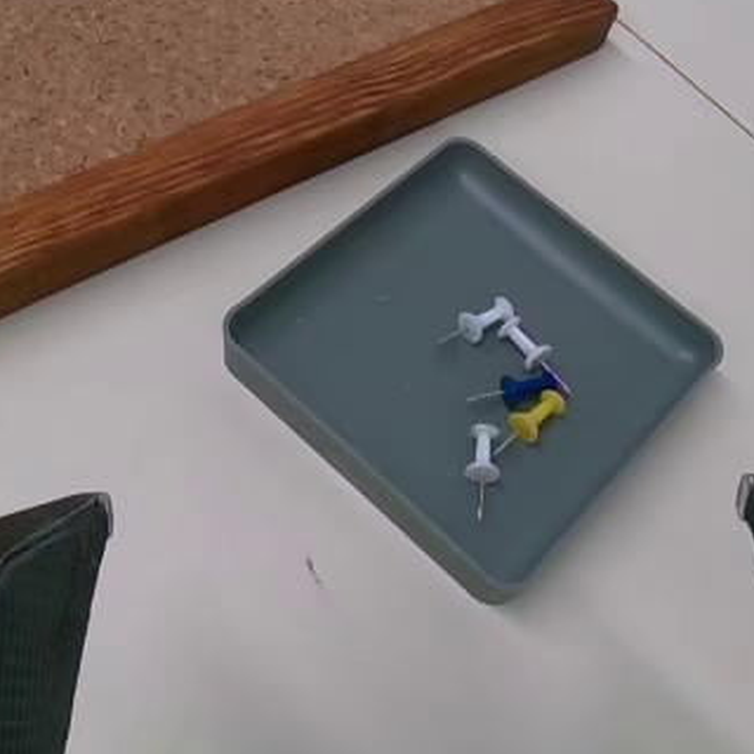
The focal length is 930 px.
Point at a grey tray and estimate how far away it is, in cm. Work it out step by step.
Location: (331, 342)
Endpoints: (330, 236), (612, 480)
Apparent size = √((612 - 330)² + (480 - 236)²) = 373 px
Physical size ≈ 9.1 cm
Distance = focal length · physical size / apparent size = 930 · 9.1 / 373 = 22.7 cm
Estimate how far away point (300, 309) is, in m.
0.23
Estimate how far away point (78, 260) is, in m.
0.22
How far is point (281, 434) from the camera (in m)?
0.22
